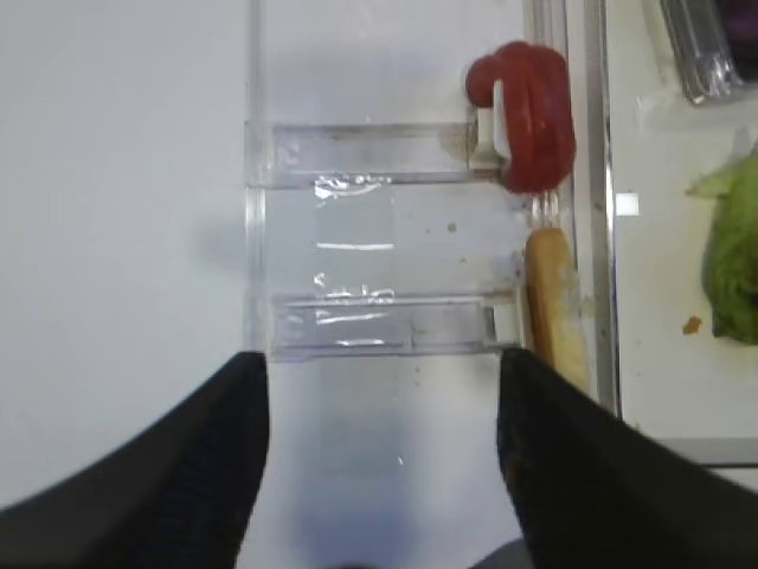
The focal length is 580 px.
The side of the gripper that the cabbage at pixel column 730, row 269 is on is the right.
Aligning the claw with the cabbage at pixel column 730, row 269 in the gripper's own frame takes 19 cm to the right and 5 cm down.
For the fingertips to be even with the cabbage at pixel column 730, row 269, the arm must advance 18 cm.
